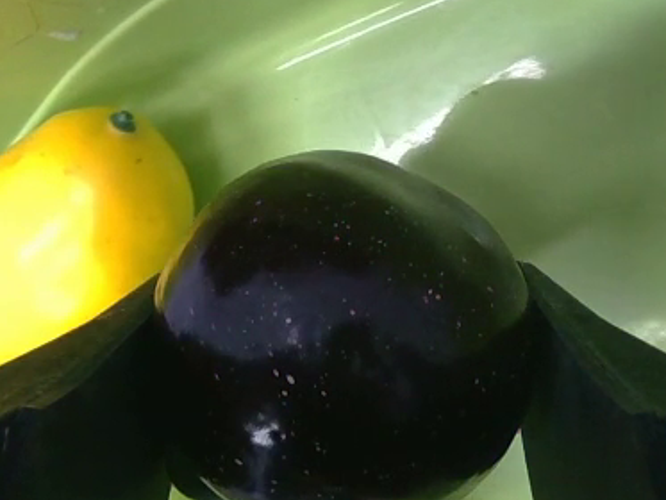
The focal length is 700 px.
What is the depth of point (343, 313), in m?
0.10
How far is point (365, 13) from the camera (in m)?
0.17
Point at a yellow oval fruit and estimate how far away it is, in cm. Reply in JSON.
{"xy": [58, 234], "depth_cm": 17.2}
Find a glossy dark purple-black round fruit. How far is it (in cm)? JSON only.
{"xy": [343, 345], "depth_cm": 9.7}
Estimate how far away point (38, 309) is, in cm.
17.9
